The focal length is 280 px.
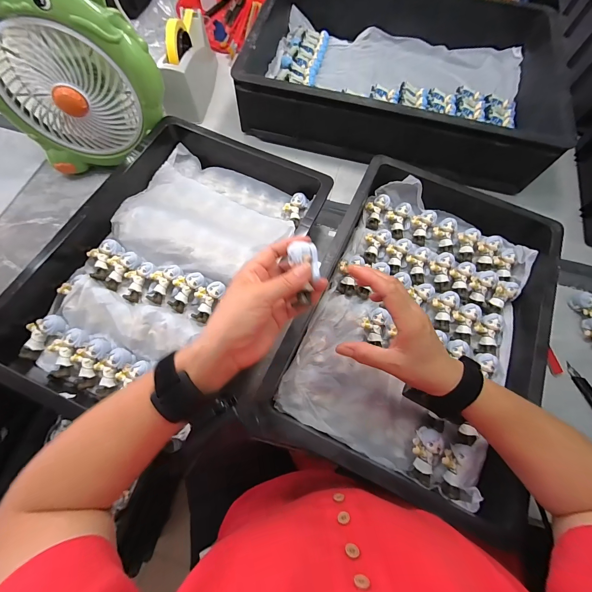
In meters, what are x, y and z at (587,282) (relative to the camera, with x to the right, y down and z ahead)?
(0.482, -0.023, 0.470)

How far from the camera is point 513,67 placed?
0.63 meters

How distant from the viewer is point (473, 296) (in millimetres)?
444

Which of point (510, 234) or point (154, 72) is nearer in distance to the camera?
point (154, 72)

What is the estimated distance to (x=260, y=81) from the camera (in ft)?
1.61

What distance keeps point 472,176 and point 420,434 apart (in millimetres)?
478

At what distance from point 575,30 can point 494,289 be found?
72.7cm

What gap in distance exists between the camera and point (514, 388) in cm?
36.1

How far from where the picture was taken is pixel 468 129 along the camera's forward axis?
0.47m

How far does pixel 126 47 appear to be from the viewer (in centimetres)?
37.8

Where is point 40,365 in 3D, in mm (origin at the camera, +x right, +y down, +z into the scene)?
(-344, 93, 382)

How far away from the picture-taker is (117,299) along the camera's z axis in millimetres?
398

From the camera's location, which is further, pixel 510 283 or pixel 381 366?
pixel 510 283

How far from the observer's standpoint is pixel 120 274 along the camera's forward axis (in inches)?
16.45

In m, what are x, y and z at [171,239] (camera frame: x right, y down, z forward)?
(-0.186, -0.085, 0.426)

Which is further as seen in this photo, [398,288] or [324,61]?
[324,61]

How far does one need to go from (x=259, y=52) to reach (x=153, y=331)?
1.808ft

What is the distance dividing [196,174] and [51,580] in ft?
1.69

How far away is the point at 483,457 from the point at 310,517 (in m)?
0.22

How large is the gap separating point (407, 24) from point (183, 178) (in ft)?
2.04

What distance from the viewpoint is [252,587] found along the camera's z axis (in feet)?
0.68

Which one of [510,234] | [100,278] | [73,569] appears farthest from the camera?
[510,234]

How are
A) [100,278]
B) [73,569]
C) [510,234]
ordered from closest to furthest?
[73,569], [100,278], [510,234]
